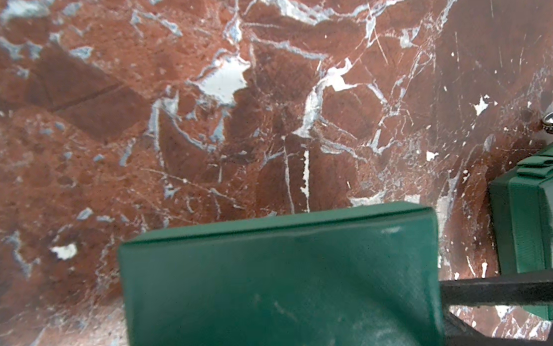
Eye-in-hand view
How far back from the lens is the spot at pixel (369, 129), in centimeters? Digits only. 16.4
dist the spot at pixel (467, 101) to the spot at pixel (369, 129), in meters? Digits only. 0.076
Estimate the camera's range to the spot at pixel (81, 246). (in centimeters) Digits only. 12.1
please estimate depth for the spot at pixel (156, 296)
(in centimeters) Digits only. 8.5
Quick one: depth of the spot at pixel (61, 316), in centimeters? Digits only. 12.0
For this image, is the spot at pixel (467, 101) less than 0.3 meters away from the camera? yes
